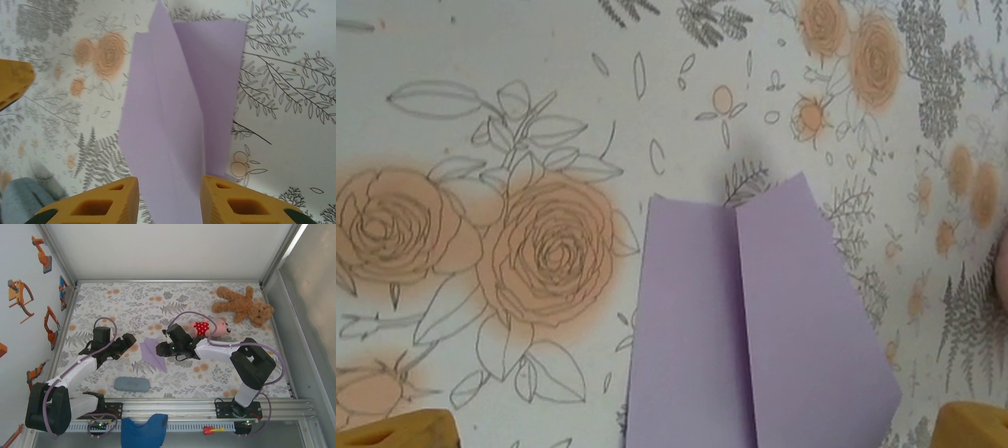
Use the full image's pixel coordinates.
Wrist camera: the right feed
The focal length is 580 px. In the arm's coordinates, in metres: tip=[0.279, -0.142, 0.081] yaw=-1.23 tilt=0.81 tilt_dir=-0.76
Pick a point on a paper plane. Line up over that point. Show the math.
Paper plane: at (747, 368)
Going straight down, the gripper lands at: (499, 337)
Offset right in the picture: about 0.096 m
Offset up in the picture: about -0.034 m
Picture right, in the arm's axes = (cos(yaw), sin(yaw)) = (cos(-1.23), sin(-1.23)) = (0.334, -0.942)
Picture up, in the arm's axes = (-sin(yaw), cos(yaw)) = (0.942, 0.334)
Move = offset right * picture right + offset up * picture up = 0.096 * (0.334, -0.942) + (-0.034) * (0.942, 0.334) = (0.000, -0.102) m
Target = tip + move = (0.279, -0.142) + (0.000, -0.102) = (0.279, -0.244) m
Distance to move = sqrt(0.000^2 + (-0.102)^2) = 0.102 m
Already lined up (within 0.02 m)? 0.102 >= 0.02, so no
